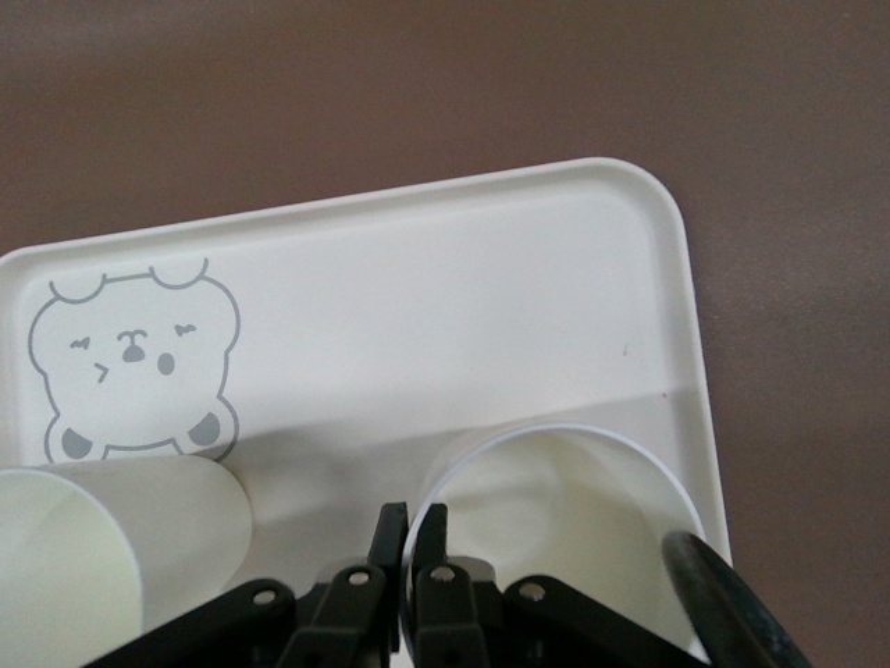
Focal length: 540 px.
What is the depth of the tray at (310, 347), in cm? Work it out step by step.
Real span ≈ 14.3 cm
Edge pixels: (339, 199), (367, 540)
Apparent span = √((367 - 339)² + (540 - 199)²) = 342 px
Distance from the camera = focal length × real span / apparent span = 540 × 14.3 / 342 = 22.6 cm
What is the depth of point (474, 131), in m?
0.23
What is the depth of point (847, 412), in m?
0.20
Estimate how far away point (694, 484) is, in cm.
20.6
